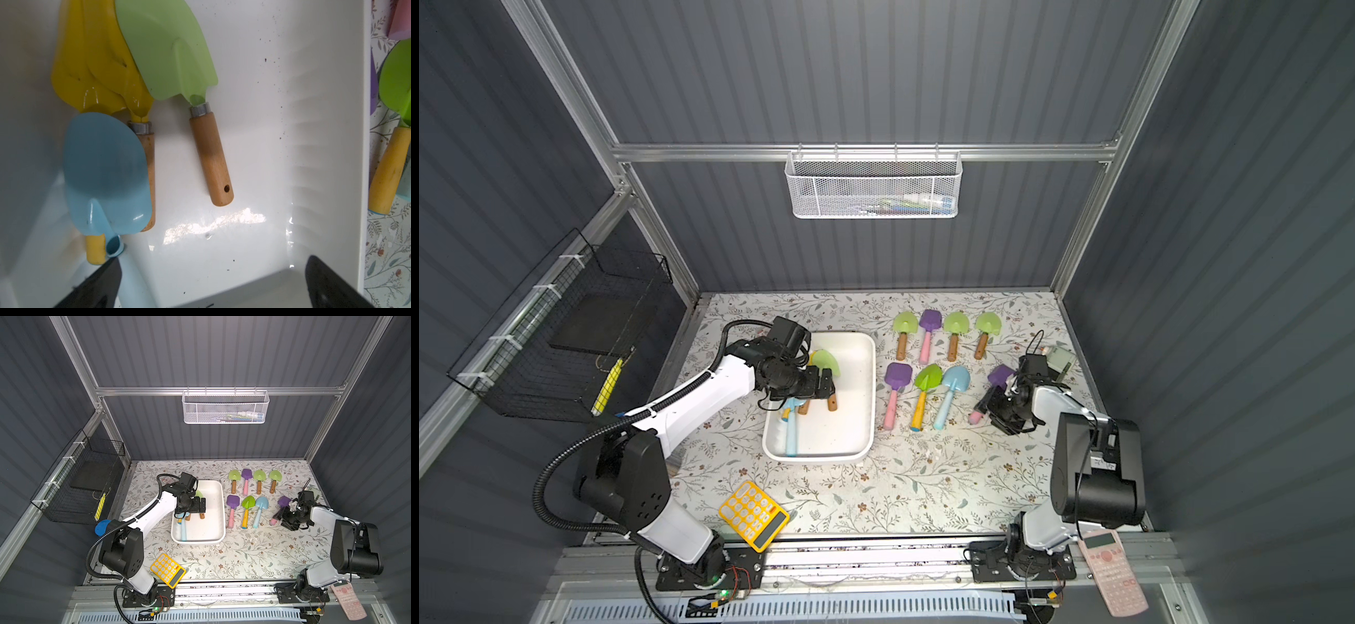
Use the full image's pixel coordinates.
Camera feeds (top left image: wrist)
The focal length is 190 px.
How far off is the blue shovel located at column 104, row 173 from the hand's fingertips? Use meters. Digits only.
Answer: 0.094
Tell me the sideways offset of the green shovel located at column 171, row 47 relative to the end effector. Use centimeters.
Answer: left: 3.0
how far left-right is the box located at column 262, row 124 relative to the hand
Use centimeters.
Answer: right: 5.3
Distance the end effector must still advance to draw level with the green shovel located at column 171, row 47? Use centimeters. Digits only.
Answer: 9.7
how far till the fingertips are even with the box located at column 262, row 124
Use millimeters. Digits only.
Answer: 127
